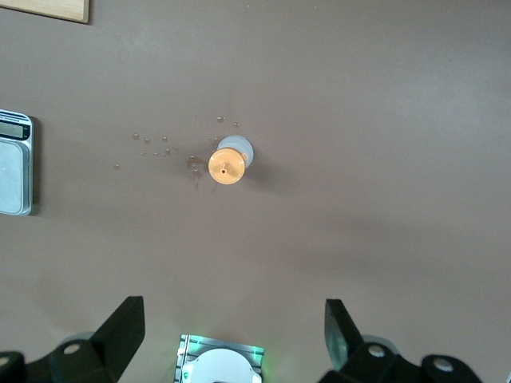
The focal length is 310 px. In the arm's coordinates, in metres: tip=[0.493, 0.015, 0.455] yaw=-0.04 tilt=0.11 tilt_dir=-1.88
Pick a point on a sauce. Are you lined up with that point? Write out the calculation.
Sauce: pixel (226, 164)
Going straight down, the gripper lands at: (255, 172)
Gap right in the picture ≈ -0.038 m
Gap up in the picture ≈ 0.039 m
Picture right, in the arm's axes = (cos(yaw), sin(yaw)) = (cos(-0.04), sin(-0.04)) = (0.999, -0.040)
Picture up, in the arm's axes = (-sin(yaw), cos(yaw)) = (0.040, 0.999)
Move = gap right * picture right + gap up * picture up = -0.038 * (0.999, -0.040) + 0.039 * (0.040, 0.999) = (-0.036, 0.040) m
New position = tip + move = (0.493, 0.015) + (-0.036, 0.040) = (0.457, 0.055) m
Length of the move = sqrt((-0.036)^2 + 0.040^2) = 0.054 m
Lined up (within 0.02 m)? 0.054 >= 0.02, so no
